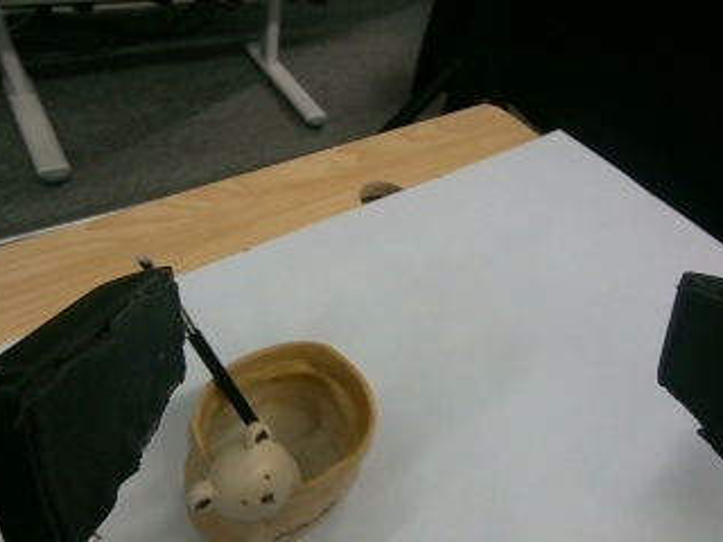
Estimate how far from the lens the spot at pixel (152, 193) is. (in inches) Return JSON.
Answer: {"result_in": 49}
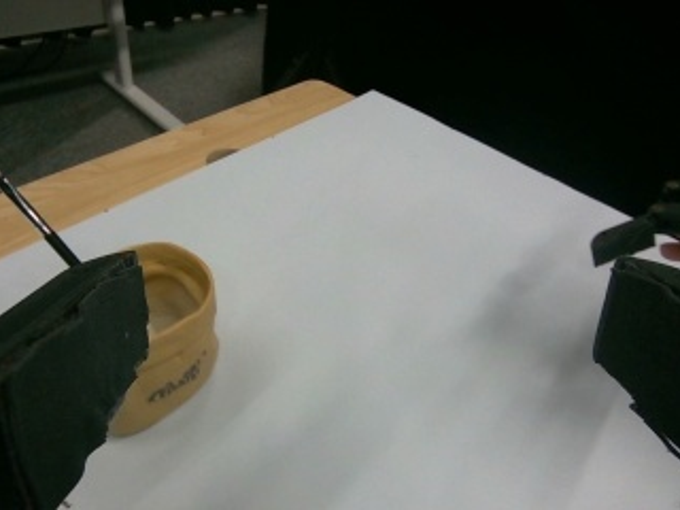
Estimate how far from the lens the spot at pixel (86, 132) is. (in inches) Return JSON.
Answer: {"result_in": 58}
